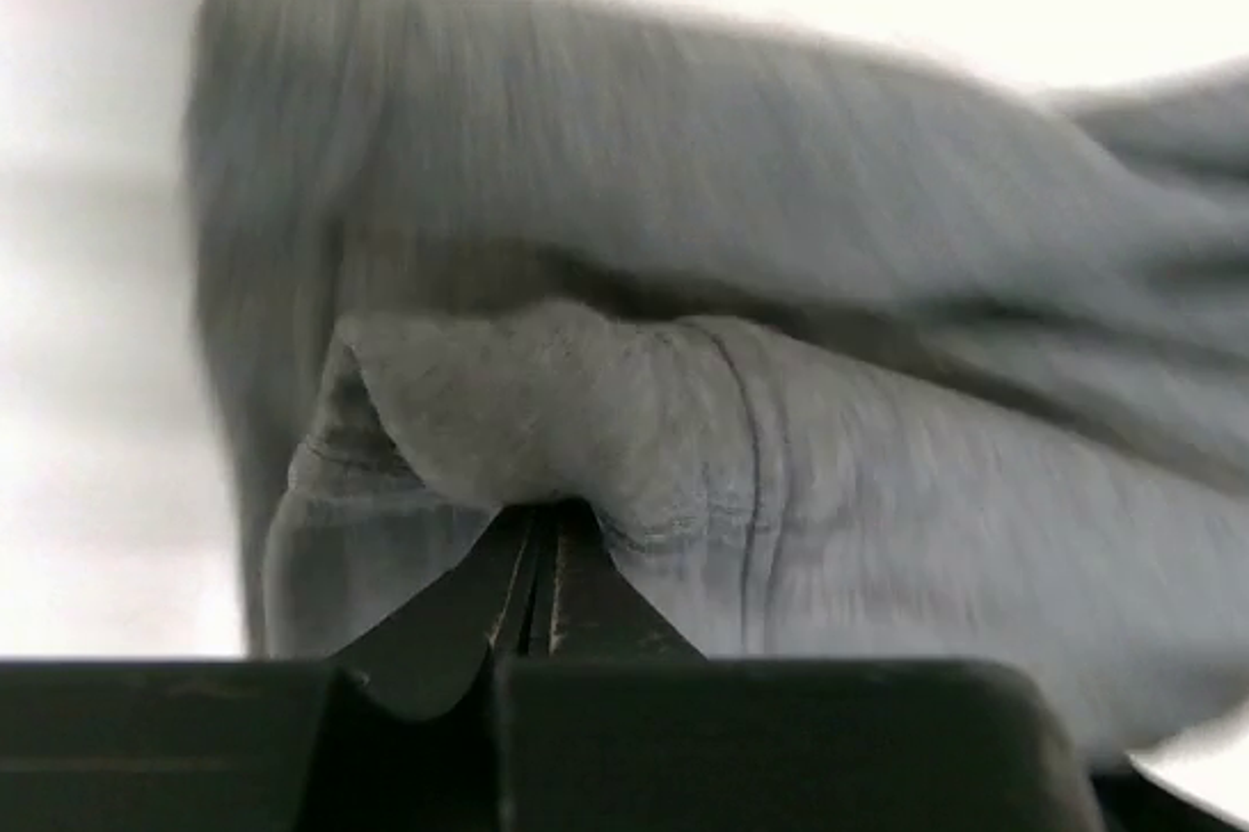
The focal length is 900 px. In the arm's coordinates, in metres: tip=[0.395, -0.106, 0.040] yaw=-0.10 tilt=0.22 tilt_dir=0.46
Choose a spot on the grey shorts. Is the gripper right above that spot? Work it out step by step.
Grey shorts: pixel (783, 476)
Going straight down, the gripper lands at: (529, 413)
Gap right in the picture ≈ 0.039 m
Gap up in the picture ≈ 0.006 m (measured in the arm's xy plane; from this camera angle, the point appears below the landing spot)
Picture right, in the arm's axes = (cos(yaw), sin(yaw)) = (cos(-0.10), sin(-0.10)) = (0.995, -0.100)
Picture up, in the arm's axes = (-sin(yaw), cos(yaw)) = (0.100, 0.995)
Move = gap right × picture right + gap up × picture up = 0.039 × (0.995, -0.100) + 0.006 × (0.100, 0.995) = (0.039, 0.002) m
New position = tip + move = (0.395, -0.106) + (0.039, 0.002) = (0.434, -0.104) m
Distance to move = √(0.039² + 0.002²) = 0.039 m
Lined up (within 0.02 m)? 0.039 ≥ 0.02, so no
